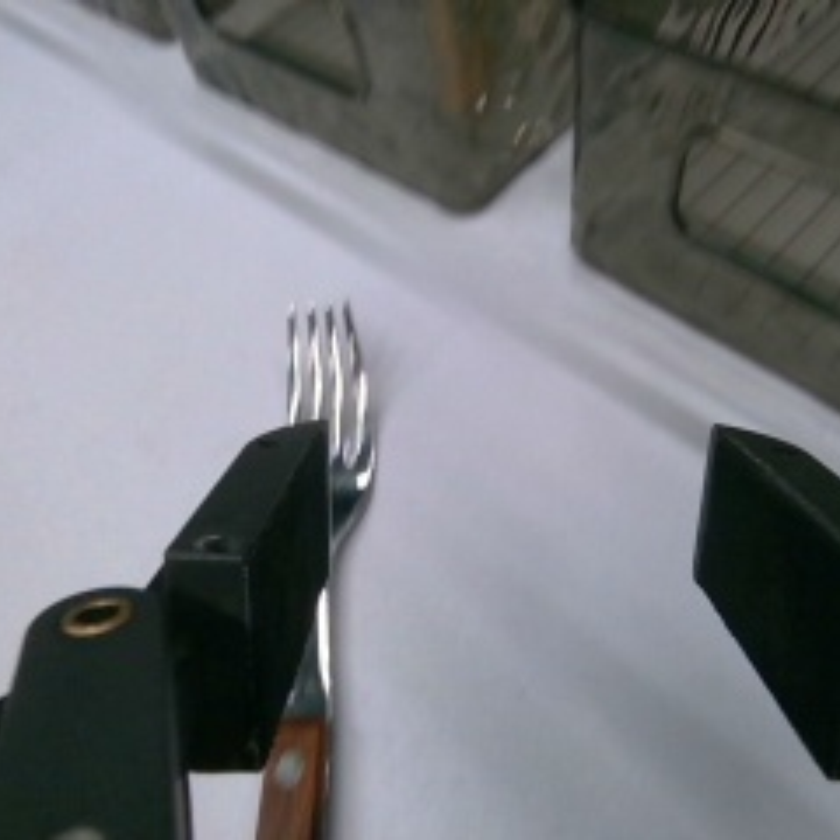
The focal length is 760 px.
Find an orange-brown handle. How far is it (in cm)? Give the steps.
Pixel: (295, 782)
Edge pixels: (262, 775), (328, 782)
Apparent size = √((328 − 262)² + (782 − 775)²) = 66 px
Real size ≈ 1.4 cm
Depth = focal length × real size / apparent size = 760 × 1.4 / 66 = 16.1 cm
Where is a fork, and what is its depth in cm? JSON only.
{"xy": [323, 376], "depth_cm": 21.6}
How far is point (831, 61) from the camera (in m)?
0.252
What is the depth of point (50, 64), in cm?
32.7
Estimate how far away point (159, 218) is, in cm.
26.2
